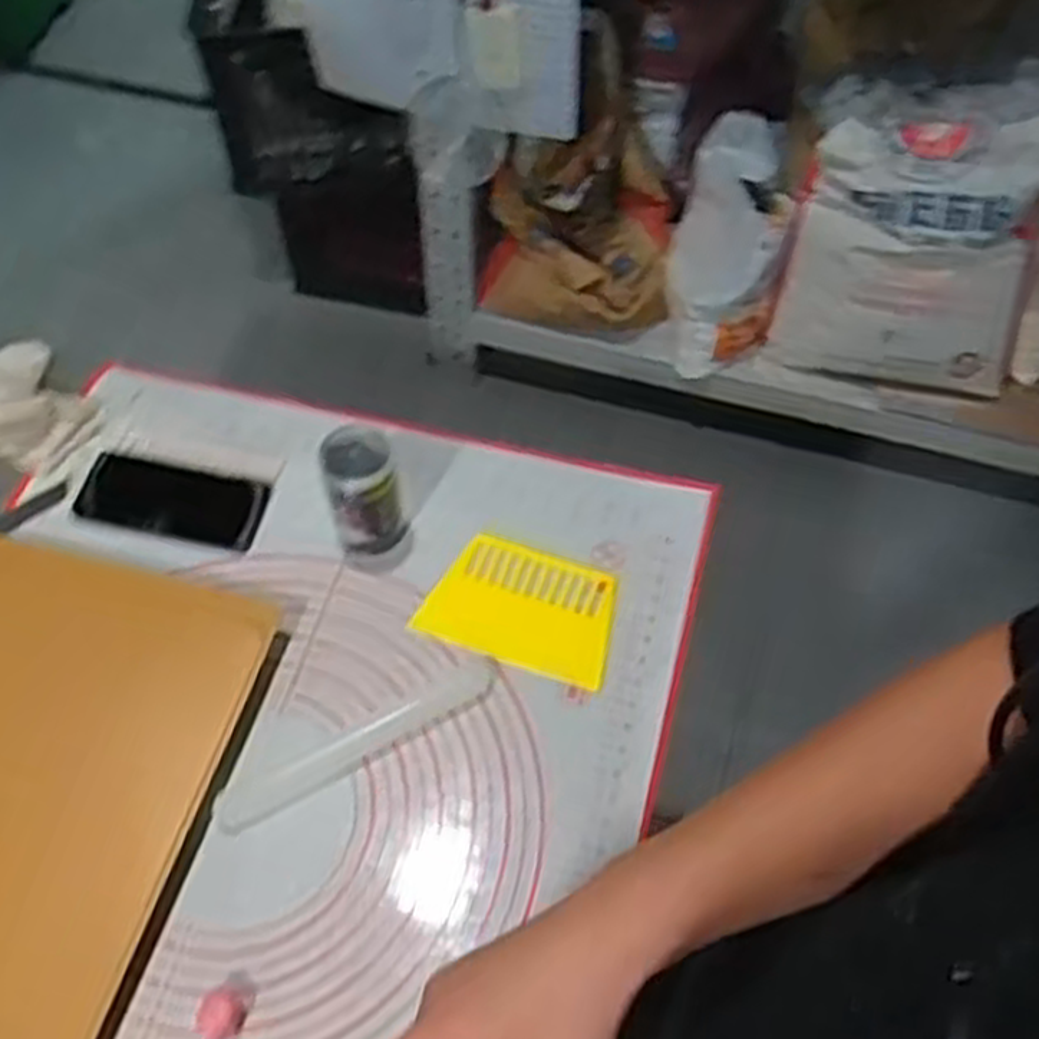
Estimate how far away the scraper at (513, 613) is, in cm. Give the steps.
Endpoints: (410, 618), (603, 682)
Real size: about 16.7 cm
Size in the image = sqrt((603 - 410)^2 + (682 - 618)^2) = 203 px
Focal length: about 1110 px
Depth = focal length * real size / size in the image = 1110 * 16.7 / 203 = 91.3 cm
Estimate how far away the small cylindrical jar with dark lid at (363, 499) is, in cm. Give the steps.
Endpoints: (347, 424), (378, 557)
Real size: about 11.2 cm
Size in the image = sqrt((378 - 347)^2 + (557 - 424)^2) = 137 px
Depth = focal length * real size / size in the image = 1110 * 11.2 / 137 = 90.7 cm
